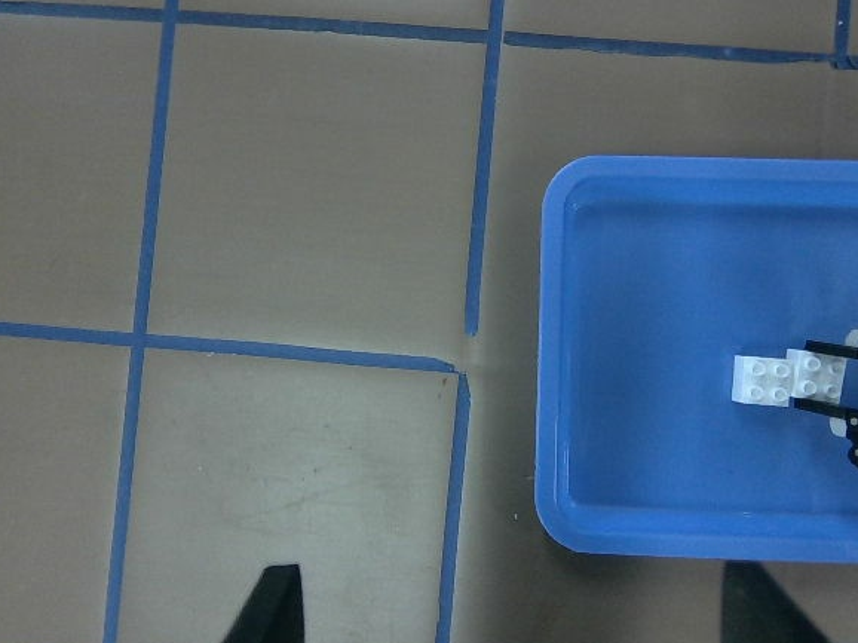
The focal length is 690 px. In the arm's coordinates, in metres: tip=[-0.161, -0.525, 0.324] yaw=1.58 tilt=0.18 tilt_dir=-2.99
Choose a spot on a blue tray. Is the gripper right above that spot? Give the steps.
Blue tray: pixel (685, 262)
Spot straight below the gripper: (497, 434)
Gap right in the image ≈ 0.136 m
Gap up in the image ≈ 0.121 m
Image right, in the arm's axes = (cos(yaw), sin(yaw)) = (cos(1.58), sin(1.58)) = (-0.009, 1.000)
Image up, in the arm's axes = (-sin(yaw), cos(yaw)) = (-1.000, -0.009)
Move = gap right · image right + gap up · image up = 0.136 · (-0.009, 1.000) + 0.121 · (-1.000, -0.009) = (-0.122, 0.135) m
Target = tip + move = (-0.161, -0.525) + (-0.122, 0.135) = (-0.283, -0.390) m
Length of the move = √((-0.122)² + 0.135²) = 0.182 m
Lined up (within 0.02 m)? 0.182 ≥ 0.02, so no
